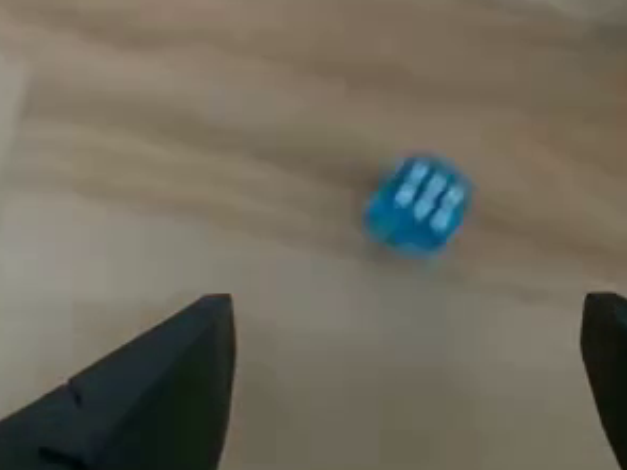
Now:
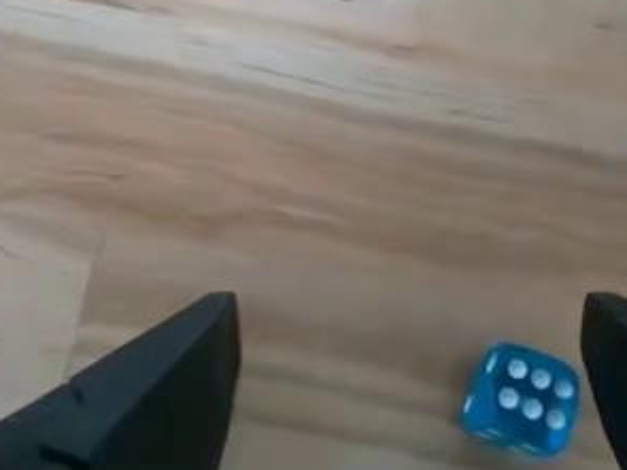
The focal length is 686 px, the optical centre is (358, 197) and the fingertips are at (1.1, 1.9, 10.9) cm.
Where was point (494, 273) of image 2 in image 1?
[401, 98]
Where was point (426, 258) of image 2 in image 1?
[341, 82]
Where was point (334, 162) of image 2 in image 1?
out of view
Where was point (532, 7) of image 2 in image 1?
out of view
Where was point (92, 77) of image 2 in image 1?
out of view
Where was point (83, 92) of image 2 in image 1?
out of view
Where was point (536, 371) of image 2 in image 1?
[434, 177]
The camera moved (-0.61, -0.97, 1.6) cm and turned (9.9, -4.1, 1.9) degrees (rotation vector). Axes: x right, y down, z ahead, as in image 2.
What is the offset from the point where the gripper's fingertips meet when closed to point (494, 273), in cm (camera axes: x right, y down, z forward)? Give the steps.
Match in image 1: (401, 98)
Lens distortion: small
With the camera's turn undone = (401, 98) rotated by (-9.9, 4.1, -1.9) degrees = (449, 215)
Shift in y = 215 - 273 = -58 px
Pixels from centre = 215 - 197 = 18 px
Depth = (focal length × move down - pixels from centre × move ahead) / shift = (686 × (-0.97) - 18 × 1.6) / (-58) = (-665.42 - 28.8) / (-58) = -694.22 / (-58) = 12.0 cm
Right of the camera = (x - centre x) × depth / focal length = (494 - 358) × 12.0 / 686 = 2.4 cm
Down from the camera = (y - centre y) × depth / focal length = (273 - 197) × 12.0 / 686 = 1.3 cm
Offset = (right, down, depth) - fingertips = (2.4, 1.3, 12.0) - (1.1, 1.9, 10.9) = (1.3, -0.6, 1.1) cm
Between the fingers? maybe
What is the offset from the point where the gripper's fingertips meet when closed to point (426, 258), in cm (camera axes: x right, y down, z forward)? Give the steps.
Match in image 1: (341, 82)
Lens distortion: small
With the camera's turn undone = (341, 82) rotated by (-9.9, 4.1, -1.9) degrees = (388, 201)
Shift in y = 201 - 258 = -57 px
Pixels from centre = 201 - 197 = 4 px
Depth = (focal length × move down - pixels from centre × move ahead) / shift = (686 × (-0.97) - 4 × 1.6) / (-57) = (-665.42 - 6.4) / (-57) = -671.82 / (-57) = 11.8 cm
Right of the camera = (x - centre x) × depth / focal length = (426 - 358) × 11.8 / 686 = 1.2 cm
Down from the camera = (y - centre y) × depth / focal length = (258 - 197) × 11.8 / 686 = 1.0 cm
Offset = (right, down, depth) - fingertips = (1.2, 1.0, 11.8) - (1.1, 1.9, 10.9) = (0.1, -0.9, 0.9) cm
Between the fingers? maybe
